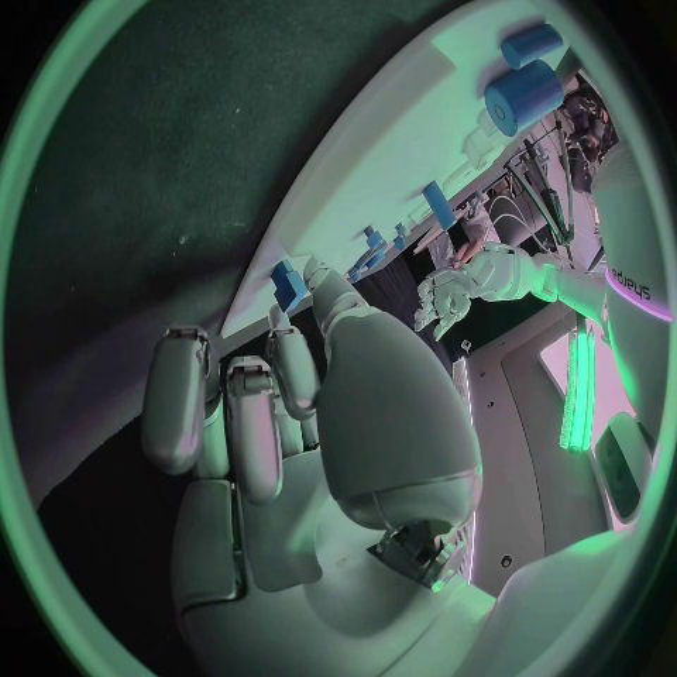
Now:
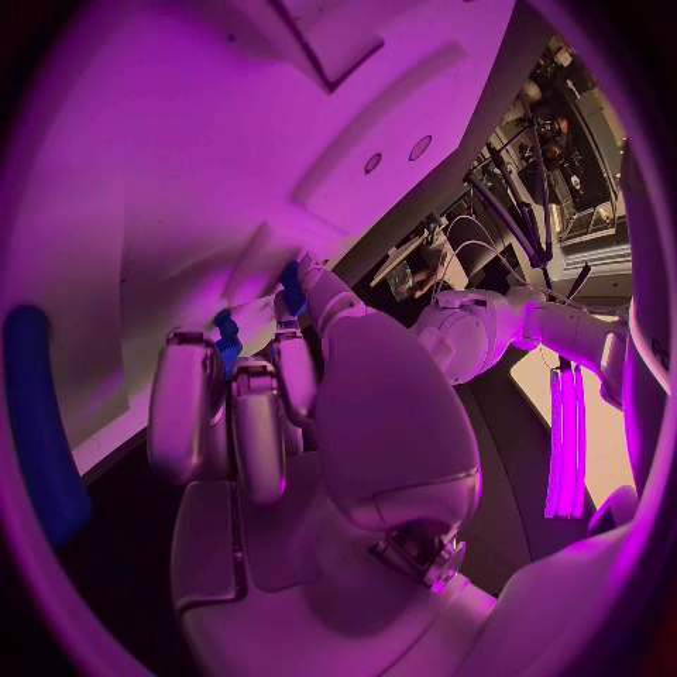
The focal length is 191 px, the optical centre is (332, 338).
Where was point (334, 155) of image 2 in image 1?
[459, 171]
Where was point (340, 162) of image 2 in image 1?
[460, 174]
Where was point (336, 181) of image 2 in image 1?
[457, 179]
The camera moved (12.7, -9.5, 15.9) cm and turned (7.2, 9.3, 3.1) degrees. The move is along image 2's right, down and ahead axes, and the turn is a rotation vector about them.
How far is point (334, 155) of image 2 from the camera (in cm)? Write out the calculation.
Same point in image 1: (459, 171)
Lens distortion: too large to triangulate
Depth ≈ 7.2 cm
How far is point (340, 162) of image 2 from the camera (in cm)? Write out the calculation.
Same point in image 1: (460, 174)
Lens distortion: too large to triangulate
Depth ≈ 7.4 cm
